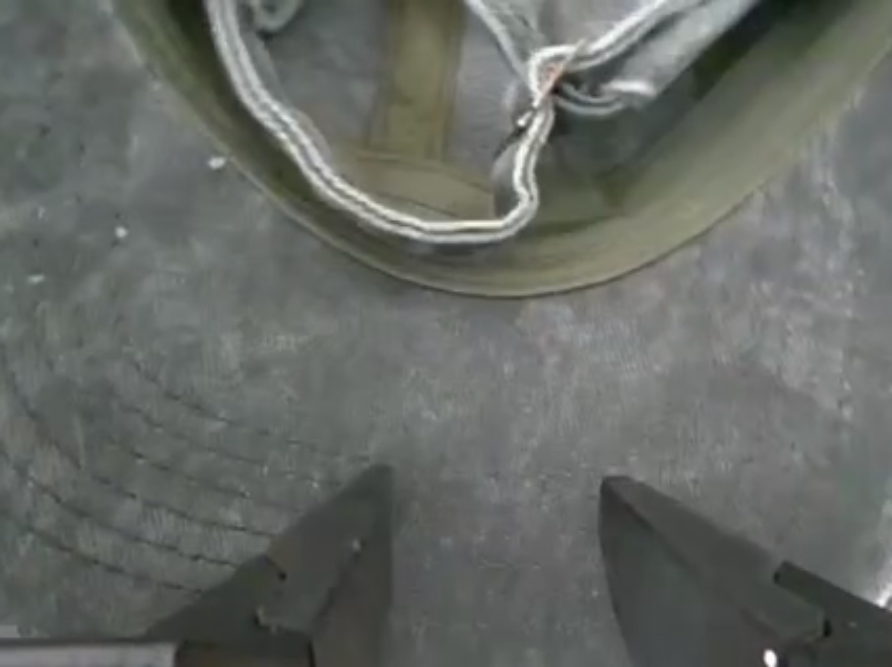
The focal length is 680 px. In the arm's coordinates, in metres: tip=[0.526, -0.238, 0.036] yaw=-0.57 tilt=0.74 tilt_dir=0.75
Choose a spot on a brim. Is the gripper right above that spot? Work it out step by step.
Brim: pixel (487, 454)
Where the gripper would land: (498, 506)
Error right in the image: about -0.002 m
Error up in the image: about 0.008 m
Image right, in the arm's axes = (cos(yaw), sin(yaw)) = (cos(-0.57), sin(-0.57)) = (0.842, -0.540)
Image up, in the arm's axes = (-sin(yaw), cos(yaw)) = (0.540, 0.842)
Move = error right * image right + error up * image up = -0.002 * (0.842, -0.540) + 0.008 * (0.540, 0.842) = (0.003, 0.008) m
Target = tip + move = (0.526, -0.238) + (0.003, 0.008) = (0.529, -0.230) m
Distance to move = sqrt(0.003^2 + 0.008^2) = 0.009 m
Lined up (within 0.02 m)? 0.009 < 0.02, so yes
